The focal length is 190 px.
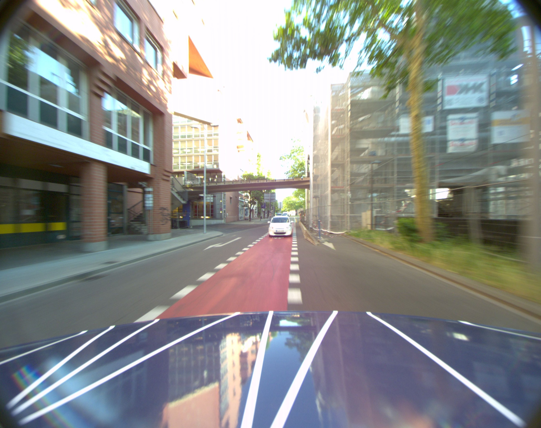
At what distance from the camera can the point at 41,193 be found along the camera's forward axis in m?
9.03

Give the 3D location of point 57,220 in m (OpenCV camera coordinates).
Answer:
(-10.84, 0.22, 9.62)

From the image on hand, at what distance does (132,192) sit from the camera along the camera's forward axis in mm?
16983

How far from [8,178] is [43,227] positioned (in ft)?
7.79

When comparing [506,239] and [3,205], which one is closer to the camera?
[506,239]

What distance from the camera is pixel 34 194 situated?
406 inches

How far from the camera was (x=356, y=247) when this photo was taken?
9.08 metres

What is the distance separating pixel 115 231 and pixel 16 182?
5.87m

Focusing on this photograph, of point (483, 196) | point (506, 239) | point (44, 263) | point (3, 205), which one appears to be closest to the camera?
point (506, 239)

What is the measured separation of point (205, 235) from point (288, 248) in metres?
8.22

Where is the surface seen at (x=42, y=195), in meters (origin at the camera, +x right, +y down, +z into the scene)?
(-12.33, -1.12, 10.22)

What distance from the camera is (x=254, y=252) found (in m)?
8.67

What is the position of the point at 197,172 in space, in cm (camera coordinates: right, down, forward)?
(-1254, -741, 3218)

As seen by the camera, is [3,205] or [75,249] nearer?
[75,249]

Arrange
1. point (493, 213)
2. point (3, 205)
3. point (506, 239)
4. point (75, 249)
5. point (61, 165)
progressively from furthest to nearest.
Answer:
point (493, 213) → point (3, 205) → point (75, 249) → point (61, 165) → point (506, 239)

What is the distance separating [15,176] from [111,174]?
342cm

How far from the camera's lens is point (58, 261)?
266 inches

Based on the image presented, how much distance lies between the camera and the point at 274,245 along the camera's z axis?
1063cm

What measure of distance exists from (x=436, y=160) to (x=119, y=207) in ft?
72.6

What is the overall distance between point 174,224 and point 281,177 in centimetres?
1510

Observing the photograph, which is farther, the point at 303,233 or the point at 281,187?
the point at 281,187

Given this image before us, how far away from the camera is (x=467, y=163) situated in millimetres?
14712

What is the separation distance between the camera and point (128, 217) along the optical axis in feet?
44.2
